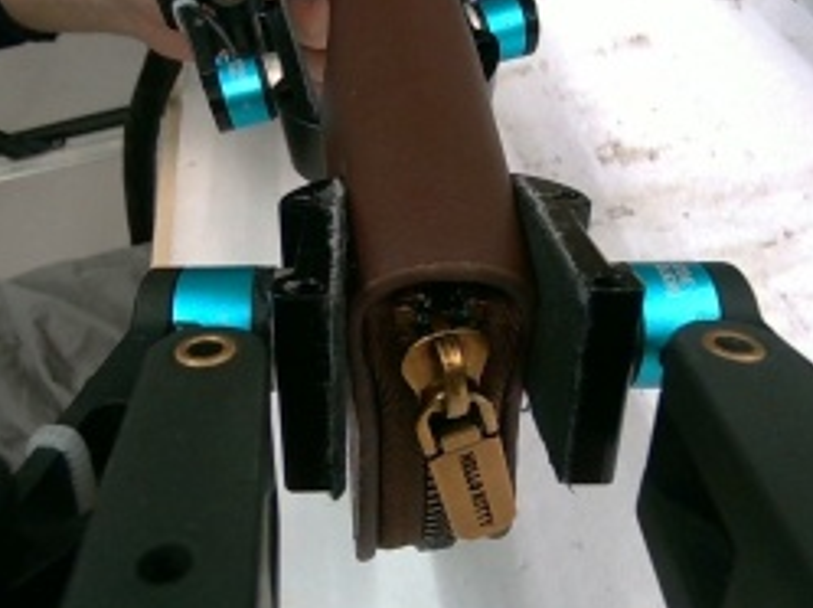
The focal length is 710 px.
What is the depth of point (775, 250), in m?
0.218
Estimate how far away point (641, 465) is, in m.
0.182
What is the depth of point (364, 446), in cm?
9.8
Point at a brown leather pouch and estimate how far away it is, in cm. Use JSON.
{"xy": [442, 269], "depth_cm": 9.1}
